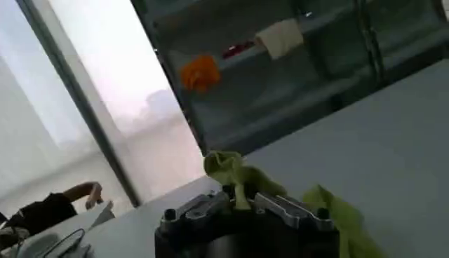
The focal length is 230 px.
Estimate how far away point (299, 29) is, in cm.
116.9
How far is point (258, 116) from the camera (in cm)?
132.1
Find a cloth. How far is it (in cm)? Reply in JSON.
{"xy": [281, 37], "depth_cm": 115.7}
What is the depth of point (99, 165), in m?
1.75
